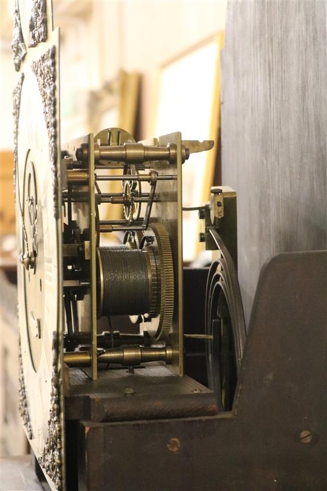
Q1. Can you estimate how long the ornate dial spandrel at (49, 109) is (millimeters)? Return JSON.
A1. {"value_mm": 105}

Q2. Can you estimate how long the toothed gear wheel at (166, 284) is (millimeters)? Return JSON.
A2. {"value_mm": 80}

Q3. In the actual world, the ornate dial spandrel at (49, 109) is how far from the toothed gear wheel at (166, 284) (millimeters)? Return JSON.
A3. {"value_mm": 151}

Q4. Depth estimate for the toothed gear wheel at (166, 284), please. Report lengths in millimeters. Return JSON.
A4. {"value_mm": 834}

